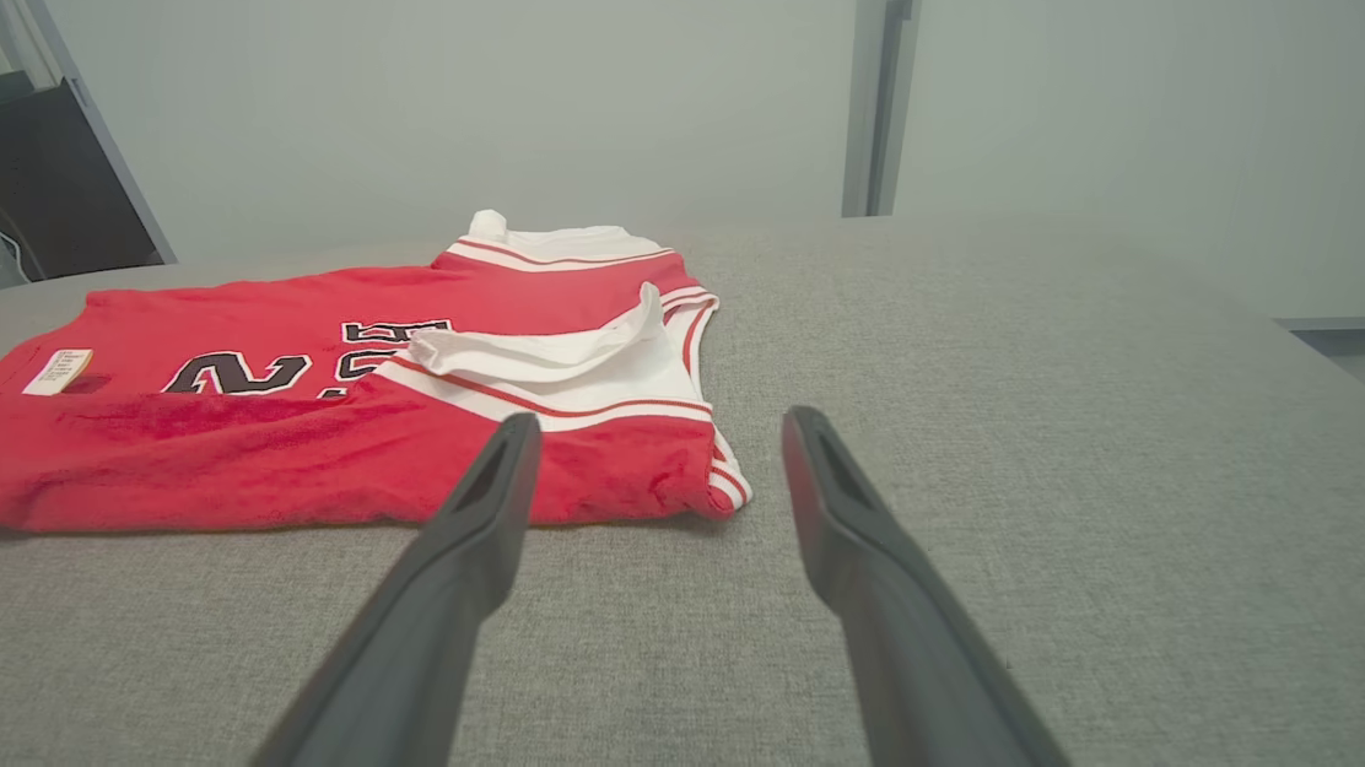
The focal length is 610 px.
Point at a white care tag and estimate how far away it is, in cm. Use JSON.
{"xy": [66, 363], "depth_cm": 34.0}
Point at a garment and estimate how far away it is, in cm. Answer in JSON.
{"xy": [295, 400], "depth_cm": 27.8}
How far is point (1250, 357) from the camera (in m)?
0.289
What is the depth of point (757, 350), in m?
0.308
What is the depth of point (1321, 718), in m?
0.162
